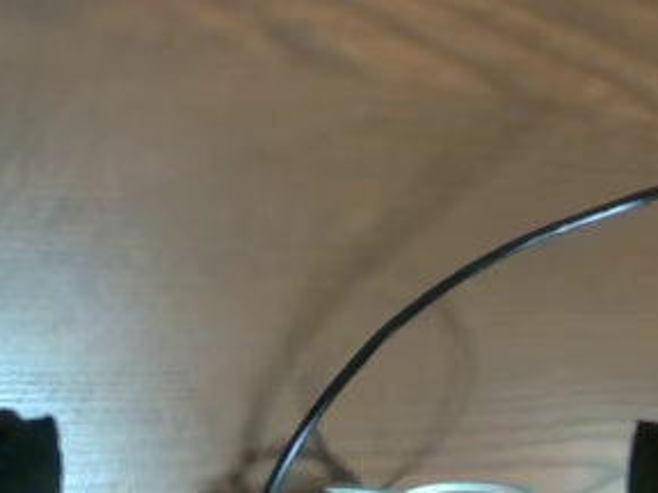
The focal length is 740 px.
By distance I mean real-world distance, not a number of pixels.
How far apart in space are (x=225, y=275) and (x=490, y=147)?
0.120m

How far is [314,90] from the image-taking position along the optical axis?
258 mm

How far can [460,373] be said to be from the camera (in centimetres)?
32.3

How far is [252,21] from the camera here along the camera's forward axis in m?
0.242

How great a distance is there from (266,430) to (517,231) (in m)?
0.133

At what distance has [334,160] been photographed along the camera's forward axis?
26.9 cm

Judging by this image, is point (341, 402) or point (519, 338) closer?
point (341, 402)

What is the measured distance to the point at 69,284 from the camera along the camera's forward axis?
23.7 cm

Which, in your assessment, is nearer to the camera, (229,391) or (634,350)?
(229,391)

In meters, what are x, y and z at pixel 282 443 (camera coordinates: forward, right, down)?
(0.290, -0.018, 0.075)

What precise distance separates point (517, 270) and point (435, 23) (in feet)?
0.377

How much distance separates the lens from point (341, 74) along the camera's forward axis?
0.261 m

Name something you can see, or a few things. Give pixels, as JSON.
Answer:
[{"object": "taut black cable", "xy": [528, 238]}]

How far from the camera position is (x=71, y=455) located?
25.3 cm

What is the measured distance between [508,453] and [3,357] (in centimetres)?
22.6

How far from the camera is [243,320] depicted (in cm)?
26.9

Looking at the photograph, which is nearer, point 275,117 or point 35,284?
point 35,284

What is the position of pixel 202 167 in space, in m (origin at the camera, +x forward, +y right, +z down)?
(0.247, -0.042, -0.026)
